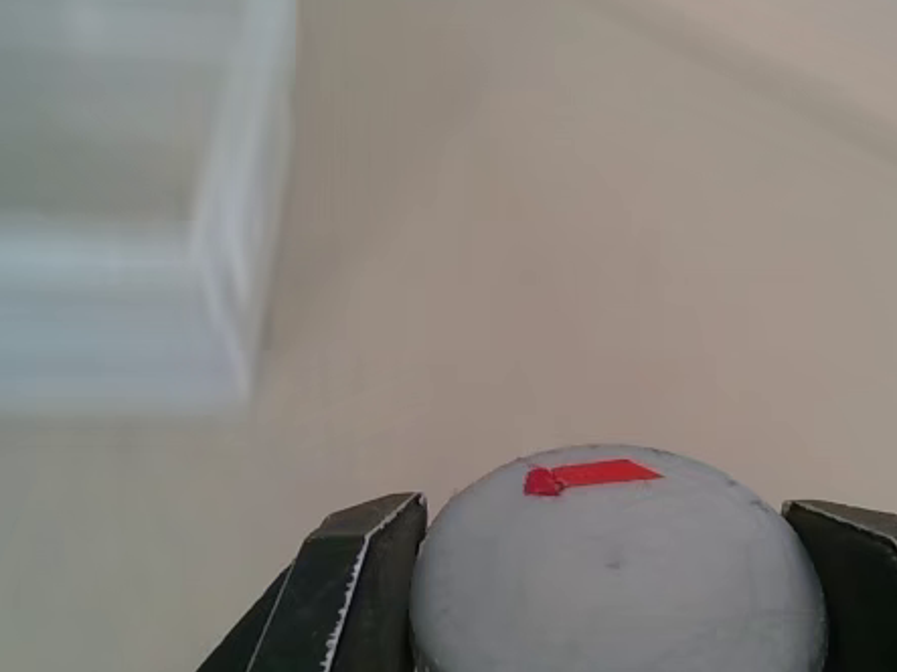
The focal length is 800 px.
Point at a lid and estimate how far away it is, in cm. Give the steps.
Pixel: (616, 618)
Edge pixels: (414, 627), (825, 627)
Apparent size = 825 - 414 = 411 px
Actual size: about 4.3 cm
Distance from the camera = focal length * actual size / apparent size = 800 * 4.3 / 411 = 8.4 cm
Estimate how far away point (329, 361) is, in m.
0.174
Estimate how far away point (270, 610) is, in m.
0.068
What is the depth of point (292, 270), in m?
0.185
